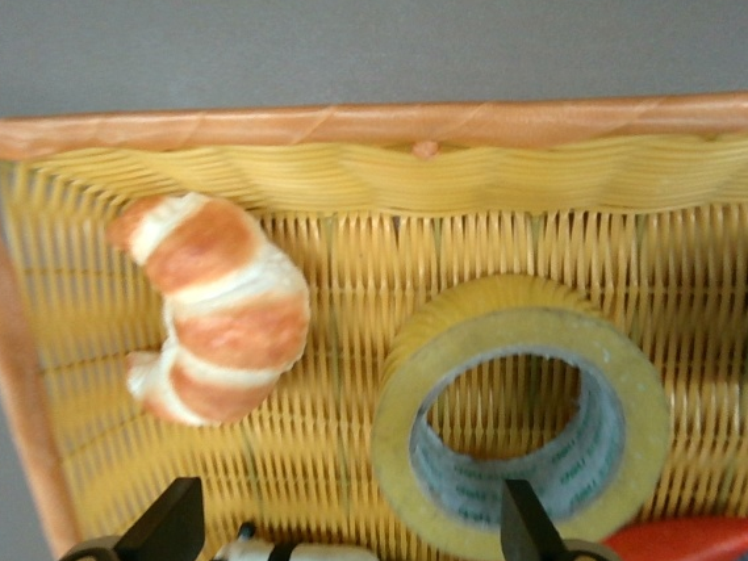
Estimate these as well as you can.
Operator: how much up/down does the arm need to go, in the gripper's frame, to face the basket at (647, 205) straight on
Roughly is fine.
Robot: up: 10 centimeters
Operator: from the fingertips, is the tape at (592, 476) under 7 centimeters away
Robot: nope
Operator: Relative to my gripper, is the basket on the left or the right?
Robot: right
Operator: The basket — depth? Roughly is fine.
Robot: 20 centimeters
